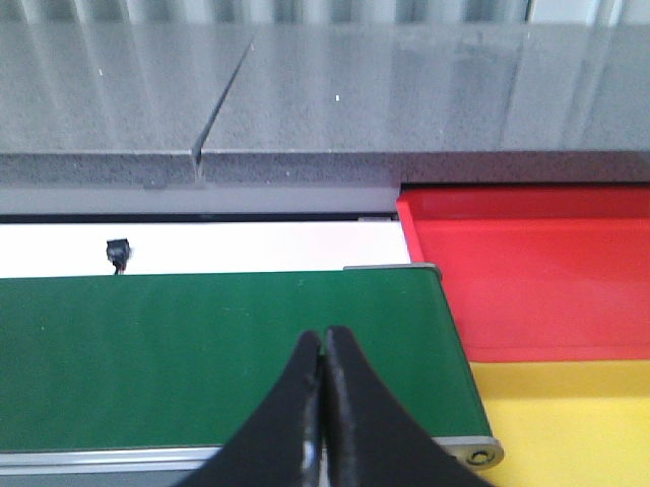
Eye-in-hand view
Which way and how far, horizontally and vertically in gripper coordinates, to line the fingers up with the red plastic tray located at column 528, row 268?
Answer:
You'd move 20.3 cm to the right and 14.2 cm down.
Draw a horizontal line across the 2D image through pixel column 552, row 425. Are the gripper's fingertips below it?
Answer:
No.
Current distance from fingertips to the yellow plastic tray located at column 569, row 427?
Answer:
It measures 32.0 cm.
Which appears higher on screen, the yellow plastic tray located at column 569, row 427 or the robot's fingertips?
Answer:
The robot's fingertips are higher in the photo.
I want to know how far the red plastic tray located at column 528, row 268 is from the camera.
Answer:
50.9 cm.
